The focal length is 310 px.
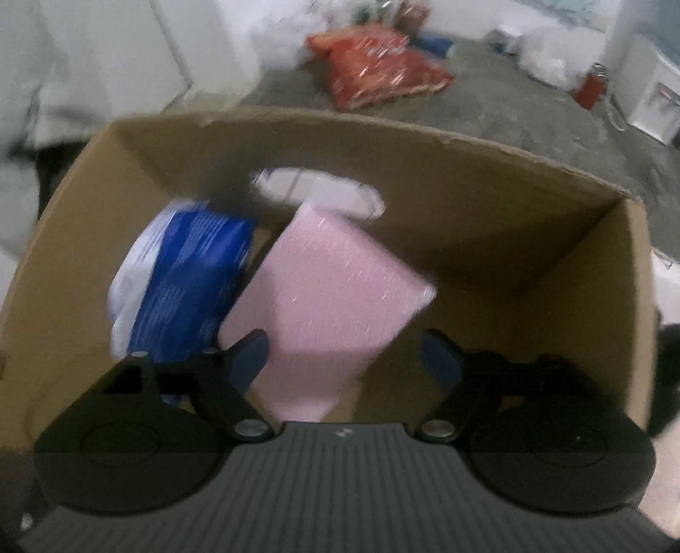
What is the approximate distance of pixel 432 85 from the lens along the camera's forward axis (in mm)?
866

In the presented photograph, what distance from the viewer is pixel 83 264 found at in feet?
0.53

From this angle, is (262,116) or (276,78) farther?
(276,78)

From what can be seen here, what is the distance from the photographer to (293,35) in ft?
3.02

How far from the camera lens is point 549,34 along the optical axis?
83.5cm

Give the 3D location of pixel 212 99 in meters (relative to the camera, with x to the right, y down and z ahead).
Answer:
(-0.509, -0.612, 1.039)

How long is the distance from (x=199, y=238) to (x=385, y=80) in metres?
0.82

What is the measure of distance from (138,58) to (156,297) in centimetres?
117.3

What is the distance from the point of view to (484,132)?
81.4 cm

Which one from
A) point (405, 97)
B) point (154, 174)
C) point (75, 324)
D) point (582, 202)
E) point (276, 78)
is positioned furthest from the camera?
point (276, 78)

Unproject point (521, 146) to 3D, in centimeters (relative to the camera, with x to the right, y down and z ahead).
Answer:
(50.5, -32.7, 78.3)

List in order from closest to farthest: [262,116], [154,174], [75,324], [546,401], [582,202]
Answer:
[546,401] < [582,202] < [262,116] < [75,324] < [154,174]

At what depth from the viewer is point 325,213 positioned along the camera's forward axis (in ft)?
0.57

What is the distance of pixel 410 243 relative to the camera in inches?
7.07

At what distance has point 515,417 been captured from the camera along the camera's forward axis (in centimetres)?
5.5

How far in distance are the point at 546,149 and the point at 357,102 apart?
0.58 metres

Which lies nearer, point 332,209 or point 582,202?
point 582,202

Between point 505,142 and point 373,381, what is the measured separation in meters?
0.86

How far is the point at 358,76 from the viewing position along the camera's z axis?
31.63 inches

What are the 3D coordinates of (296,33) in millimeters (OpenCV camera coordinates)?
(-176, -802, 920)

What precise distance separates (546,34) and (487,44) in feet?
0.93

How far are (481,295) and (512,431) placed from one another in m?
0.14

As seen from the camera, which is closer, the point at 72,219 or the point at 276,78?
the point at 72,219
